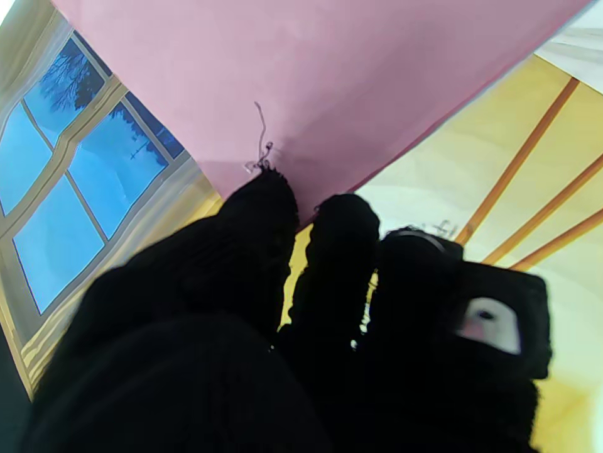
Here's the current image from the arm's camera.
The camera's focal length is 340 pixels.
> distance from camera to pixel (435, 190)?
45.8 centimetres.
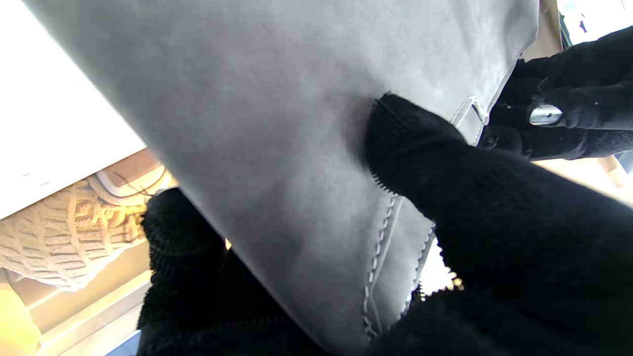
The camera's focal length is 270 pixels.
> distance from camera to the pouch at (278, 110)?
8.1 centimetres.
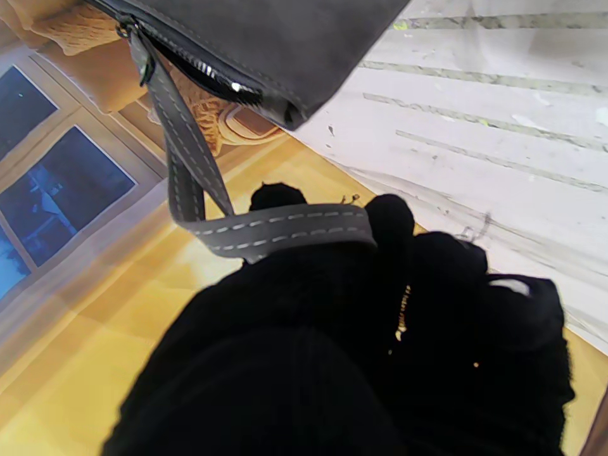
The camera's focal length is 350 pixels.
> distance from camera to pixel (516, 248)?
40.4 centimetres.
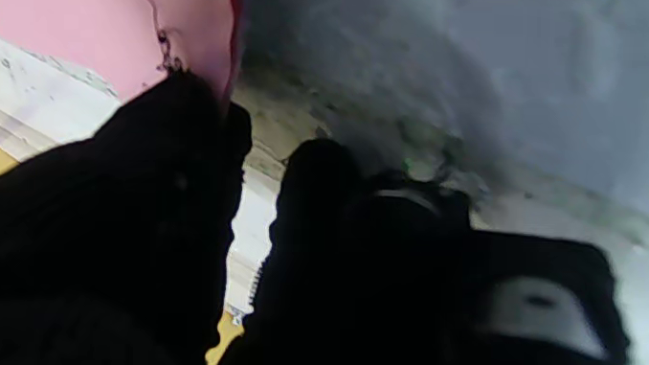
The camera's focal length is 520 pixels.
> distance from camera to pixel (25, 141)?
27.6 centimetres.
